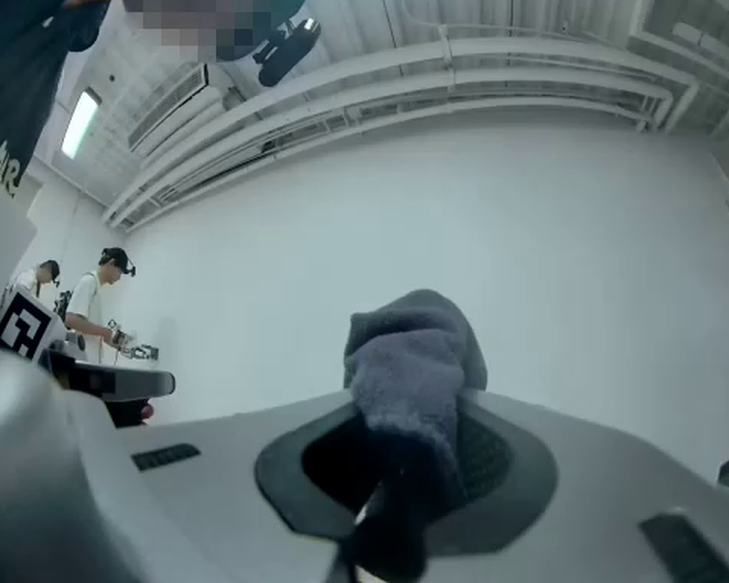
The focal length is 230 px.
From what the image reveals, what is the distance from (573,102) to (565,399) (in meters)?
1.49

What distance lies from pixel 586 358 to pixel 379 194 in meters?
1.19

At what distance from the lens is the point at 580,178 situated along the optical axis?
73.6 centimetres

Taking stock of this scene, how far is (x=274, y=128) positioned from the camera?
1.21 m

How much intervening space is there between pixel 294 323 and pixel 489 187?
1134mm

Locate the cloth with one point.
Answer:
(411,376)

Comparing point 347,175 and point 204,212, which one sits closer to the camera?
point 347,175

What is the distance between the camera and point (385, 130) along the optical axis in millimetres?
1255

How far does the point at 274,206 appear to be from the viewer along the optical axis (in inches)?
55.41

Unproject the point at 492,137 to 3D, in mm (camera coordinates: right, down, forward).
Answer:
(672, -849, 971)

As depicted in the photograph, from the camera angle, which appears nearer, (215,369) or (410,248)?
(410,248)

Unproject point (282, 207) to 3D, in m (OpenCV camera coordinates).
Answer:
(-0.522, -0.509, 1.372)

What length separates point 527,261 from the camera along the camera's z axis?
2.526 feet

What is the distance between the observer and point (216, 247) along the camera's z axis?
153.8cm

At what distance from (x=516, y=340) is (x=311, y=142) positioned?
61.22 inches

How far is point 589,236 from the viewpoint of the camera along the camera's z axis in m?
0.68

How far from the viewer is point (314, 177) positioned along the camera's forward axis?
52.96 inches

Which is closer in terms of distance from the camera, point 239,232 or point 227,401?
point 227,401
